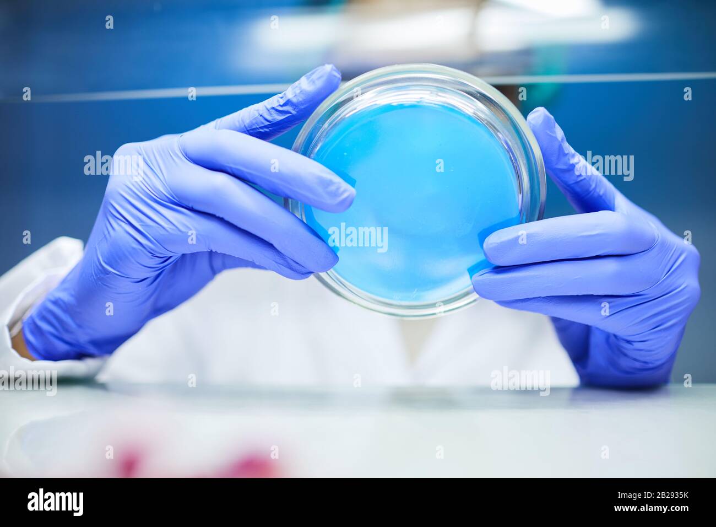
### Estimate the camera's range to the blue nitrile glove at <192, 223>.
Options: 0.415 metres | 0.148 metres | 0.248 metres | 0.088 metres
0.248 metres

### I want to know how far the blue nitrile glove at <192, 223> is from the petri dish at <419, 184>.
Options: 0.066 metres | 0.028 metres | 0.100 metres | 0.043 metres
0.100 metres

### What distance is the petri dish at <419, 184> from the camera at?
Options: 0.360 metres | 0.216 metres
0.216 metres

